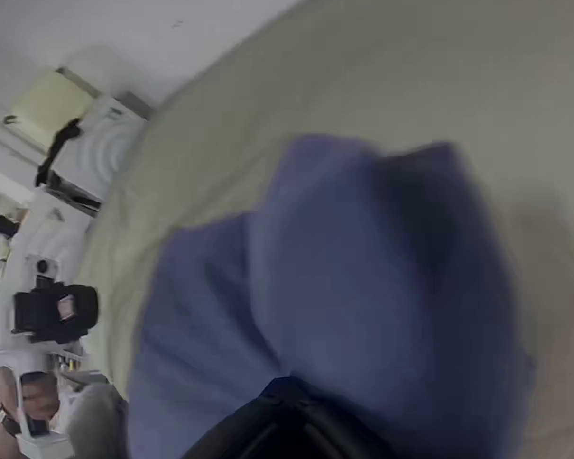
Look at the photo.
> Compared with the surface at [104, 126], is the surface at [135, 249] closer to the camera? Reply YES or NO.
YES
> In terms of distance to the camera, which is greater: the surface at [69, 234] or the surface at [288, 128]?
The more distant is the surface at [69, 234].
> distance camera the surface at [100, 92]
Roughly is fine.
Its depth is about 118 cm.
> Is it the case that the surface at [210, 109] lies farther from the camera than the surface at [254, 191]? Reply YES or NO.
YES
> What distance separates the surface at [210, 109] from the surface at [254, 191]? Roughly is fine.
Around 27 cm.
